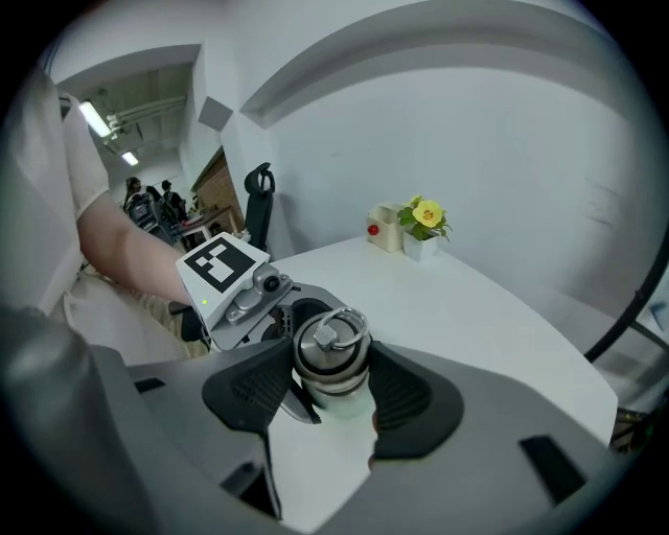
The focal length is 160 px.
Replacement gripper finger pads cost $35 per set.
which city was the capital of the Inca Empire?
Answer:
Cusco, in present-day Peru, was the capital of the Inca Empire.
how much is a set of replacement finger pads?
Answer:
$35
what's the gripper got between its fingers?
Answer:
A metallic bottle-like container with a ring on top
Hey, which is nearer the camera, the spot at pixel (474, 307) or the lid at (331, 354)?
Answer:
the lid at (331, 354)
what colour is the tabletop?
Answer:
White
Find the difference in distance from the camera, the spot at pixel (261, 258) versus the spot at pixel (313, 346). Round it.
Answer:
3 inches
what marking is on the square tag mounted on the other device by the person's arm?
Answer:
It has a black square with a blocky white pattern inside, like a fiducial marker.
